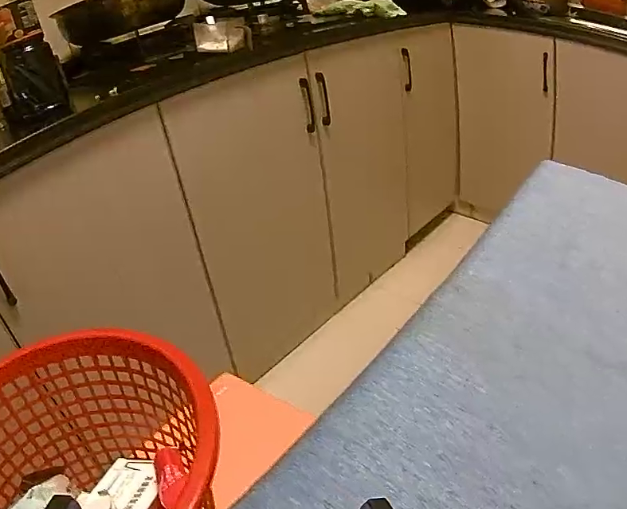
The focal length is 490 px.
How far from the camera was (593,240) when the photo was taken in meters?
0.339

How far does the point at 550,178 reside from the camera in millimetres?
429

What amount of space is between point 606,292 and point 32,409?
401 millimetres

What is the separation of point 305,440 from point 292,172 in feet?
2.994

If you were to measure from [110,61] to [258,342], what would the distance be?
0.762 metres

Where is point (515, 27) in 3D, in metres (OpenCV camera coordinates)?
(0.658, -0.748, 1.345)

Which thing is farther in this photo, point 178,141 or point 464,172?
point 464,172

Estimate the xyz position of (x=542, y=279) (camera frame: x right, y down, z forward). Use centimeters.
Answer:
(15.2, 0.9, 29.9)

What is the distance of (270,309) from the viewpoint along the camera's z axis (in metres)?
1.158

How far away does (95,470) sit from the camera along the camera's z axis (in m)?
0.318

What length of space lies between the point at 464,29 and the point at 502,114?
0.994 feet

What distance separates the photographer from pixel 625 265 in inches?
12.26

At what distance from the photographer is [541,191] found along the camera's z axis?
405mm

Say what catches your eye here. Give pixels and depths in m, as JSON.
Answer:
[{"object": "table", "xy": [585, 383], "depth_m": 0.226}, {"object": "orange stool", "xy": [259, 419], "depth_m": 0.439}]

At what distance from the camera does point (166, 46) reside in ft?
3.301

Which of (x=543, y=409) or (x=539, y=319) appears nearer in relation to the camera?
(x=543, y=409)

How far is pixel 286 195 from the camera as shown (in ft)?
3.569

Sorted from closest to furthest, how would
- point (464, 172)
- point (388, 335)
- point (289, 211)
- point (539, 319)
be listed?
point (539, 319)
point (289, 211)
point (388, 335)
point (464, 172)
